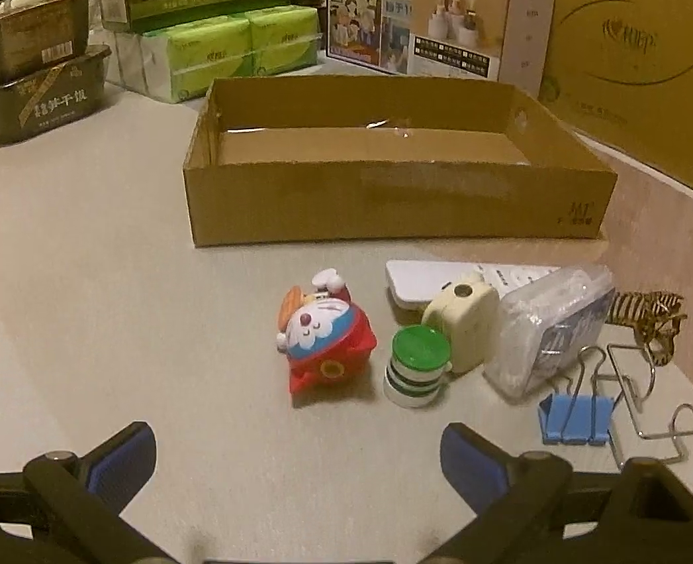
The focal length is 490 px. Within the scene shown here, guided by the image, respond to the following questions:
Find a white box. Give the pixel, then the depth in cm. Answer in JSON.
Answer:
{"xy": [478, 34], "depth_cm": 48.9}

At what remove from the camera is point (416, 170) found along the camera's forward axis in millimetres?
324

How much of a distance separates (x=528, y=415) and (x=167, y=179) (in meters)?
0.352

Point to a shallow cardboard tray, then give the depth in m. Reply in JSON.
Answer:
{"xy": [392, 207], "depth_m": 0.341}

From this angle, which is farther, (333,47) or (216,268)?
(333,47)

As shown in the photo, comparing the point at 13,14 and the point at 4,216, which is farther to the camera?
the point at 13,14

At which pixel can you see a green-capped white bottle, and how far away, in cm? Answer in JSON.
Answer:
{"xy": [414, 366], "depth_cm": 23.4}

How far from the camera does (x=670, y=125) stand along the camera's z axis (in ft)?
1.598

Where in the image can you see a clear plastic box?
(551, 325)

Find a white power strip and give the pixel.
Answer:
[445,280]

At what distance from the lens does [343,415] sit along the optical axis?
244 millimetres

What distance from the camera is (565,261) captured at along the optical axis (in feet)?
1.182

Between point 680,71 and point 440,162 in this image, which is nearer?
point 440,162

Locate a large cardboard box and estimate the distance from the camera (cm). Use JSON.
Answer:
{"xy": [656, 34], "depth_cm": 44.3}

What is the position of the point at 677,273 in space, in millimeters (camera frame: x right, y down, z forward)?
(292, -12, 362)

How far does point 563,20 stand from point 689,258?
1.106 ft

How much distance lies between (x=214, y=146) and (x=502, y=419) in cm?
33.9

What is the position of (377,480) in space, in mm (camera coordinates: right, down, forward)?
(16, 92, 217)

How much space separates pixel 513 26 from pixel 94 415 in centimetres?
53.4

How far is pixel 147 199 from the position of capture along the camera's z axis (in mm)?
392

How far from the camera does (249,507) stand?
0.201 m

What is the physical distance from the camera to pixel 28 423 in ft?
0.719

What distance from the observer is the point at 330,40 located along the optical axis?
73.7 cm
